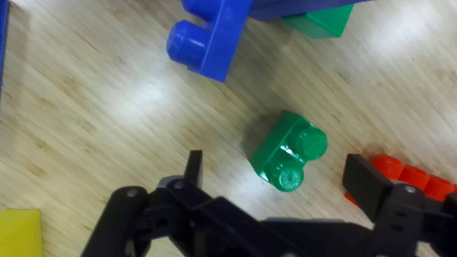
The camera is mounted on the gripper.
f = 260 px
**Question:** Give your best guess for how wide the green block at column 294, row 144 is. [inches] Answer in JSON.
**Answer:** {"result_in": 2.4}

